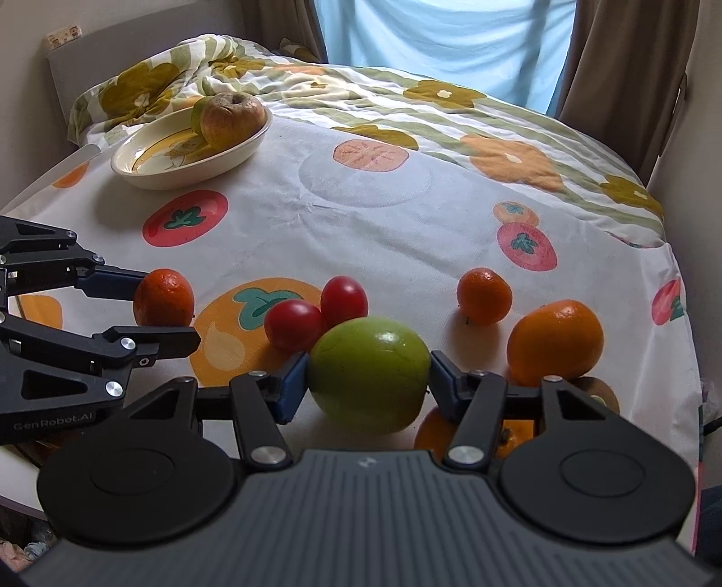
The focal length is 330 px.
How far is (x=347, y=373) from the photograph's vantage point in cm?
11.6

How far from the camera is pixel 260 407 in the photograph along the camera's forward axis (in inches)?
3.01

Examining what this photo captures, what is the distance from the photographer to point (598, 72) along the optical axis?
2.917ft

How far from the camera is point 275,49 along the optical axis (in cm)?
152.9

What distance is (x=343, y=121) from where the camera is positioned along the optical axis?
880 mm

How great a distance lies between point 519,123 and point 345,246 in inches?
38.37

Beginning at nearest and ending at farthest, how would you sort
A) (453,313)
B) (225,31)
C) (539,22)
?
(453,313)
(539,22)
(225,31)

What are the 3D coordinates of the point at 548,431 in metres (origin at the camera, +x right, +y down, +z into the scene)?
(0.040, 0.034, 0.060)

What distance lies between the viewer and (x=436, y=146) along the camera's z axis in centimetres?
76.1

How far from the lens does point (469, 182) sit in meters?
0.33

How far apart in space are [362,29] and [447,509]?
1.85 metres

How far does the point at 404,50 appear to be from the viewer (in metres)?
1.37

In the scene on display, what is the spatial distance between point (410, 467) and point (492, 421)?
26 mm

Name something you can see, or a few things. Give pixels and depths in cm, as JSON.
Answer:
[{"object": "brown fuzzy fruit", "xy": [600, 391], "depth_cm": 13.9}, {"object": "floral quilt", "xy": [316, 86], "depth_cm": 104.0}]

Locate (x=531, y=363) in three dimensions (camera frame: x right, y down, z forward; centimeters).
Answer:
(8.9, 4.6, 16.1)

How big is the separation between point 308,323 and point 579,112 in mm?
1453

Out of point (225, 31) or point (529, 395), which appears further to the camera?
point (225, 31)

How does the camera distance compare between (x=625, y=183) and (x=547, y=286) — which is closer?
(x=547, y=286)
